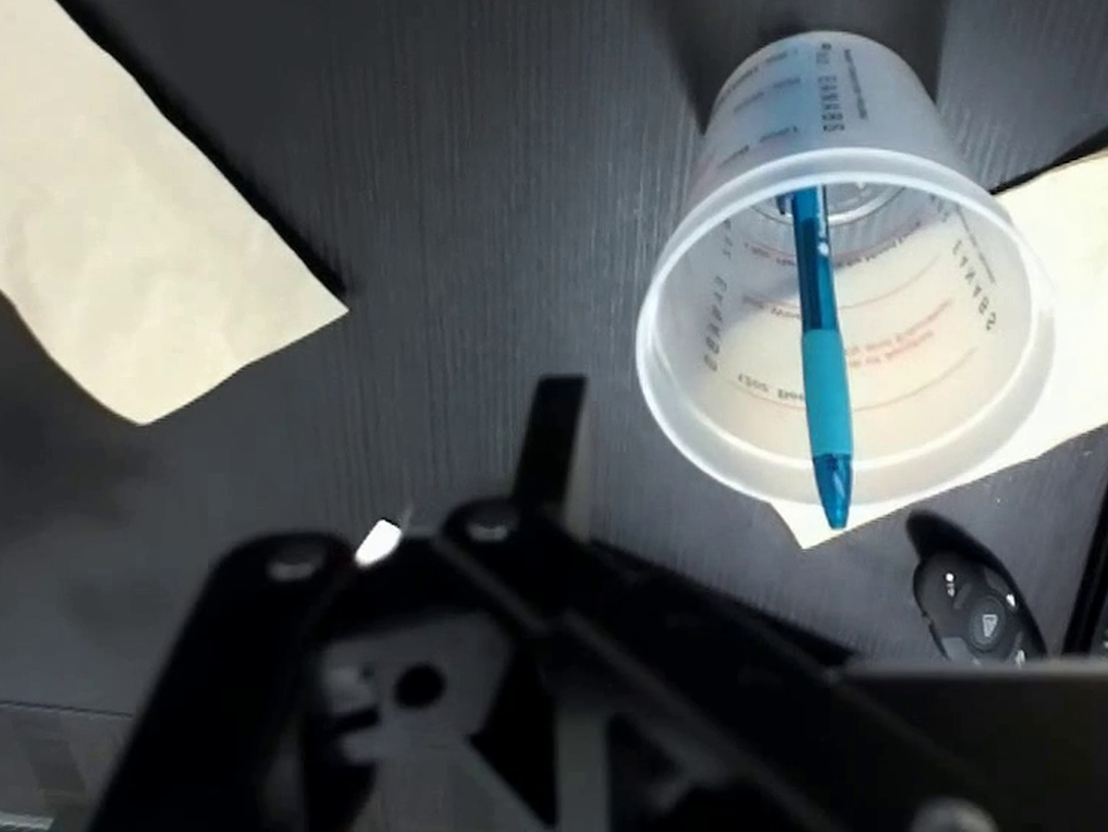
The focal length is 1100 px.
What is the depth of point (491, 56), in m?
0.322
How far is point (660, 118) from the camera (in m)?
0.329
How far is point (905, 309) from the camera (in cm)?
30.7
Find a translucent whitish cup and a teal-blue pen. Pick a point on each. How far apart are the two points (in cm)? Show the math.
Translucent whitish cup: pixel (824, 118), depth ~ 25.0 cm
Teal-blue pen: pixel (824, 362), depth ~ 27.3 cm
Difference in the image plane ~ 5.7 cm
Depth difference = 27.3 - 25.0 = 2.3 cm
Distance = sqrt(difference in the image plane**2 + depth difference**2) = sqrt(5.7**2 + 2.3**2) = 6.1 cm
